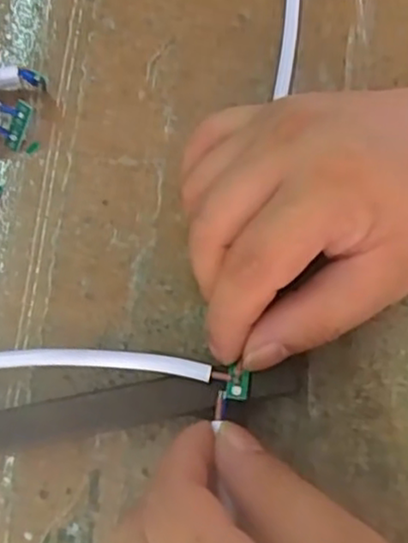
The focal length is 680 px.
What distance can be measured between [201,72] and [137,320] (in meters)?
0.12

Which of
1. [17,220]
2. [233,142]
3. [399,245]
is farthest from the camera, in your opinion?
[17,220]

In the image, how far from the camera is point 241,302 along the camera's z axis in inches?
9.25

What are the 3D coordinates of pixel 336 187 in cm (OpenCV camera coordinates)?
(4.3, -2.7, 22.2)

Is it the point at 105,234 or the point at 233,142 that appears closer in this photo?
the point at 233,142

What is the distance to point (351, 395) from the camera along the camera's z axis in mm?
279

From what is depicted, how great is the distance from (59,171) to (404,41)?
171mm

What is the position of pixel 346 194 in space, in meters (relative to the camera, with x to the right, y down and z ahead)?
(0.046, -0.025, 0.222)

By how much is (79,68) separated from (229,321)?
14.5cm

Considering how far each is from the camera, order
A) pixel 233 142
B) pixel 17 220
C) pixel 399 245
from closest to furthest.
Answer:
pixel 399 245 → pixel 233 142 → pixel 17 220

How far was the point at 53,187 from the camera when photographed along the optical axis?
0.29 meters

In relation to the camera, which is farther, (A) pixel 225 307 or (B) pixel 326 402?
(B) pixel 326 402

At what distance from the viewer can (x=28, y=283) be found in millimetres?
282

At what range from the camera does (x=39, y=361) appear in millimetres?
247

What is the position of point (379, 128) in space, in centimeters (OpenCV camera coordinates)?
(6.0, -4.9, 23.5)

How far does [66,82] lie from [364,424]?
0.641ft

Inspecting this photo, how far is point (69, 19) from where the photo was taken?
12.23 inches

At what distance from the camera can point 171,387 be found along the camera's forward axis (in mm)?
255

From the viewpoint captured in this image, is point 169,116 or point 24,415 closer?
point 24,415

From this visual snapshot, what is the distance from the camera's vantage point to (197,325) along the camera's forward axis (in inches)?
11.10

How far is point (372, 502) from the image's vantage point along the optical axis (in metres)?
0.27

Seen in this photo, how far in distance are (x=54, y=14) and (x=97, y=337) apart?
6.08 inches

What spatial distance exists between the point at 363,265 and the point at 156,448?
0.11 m
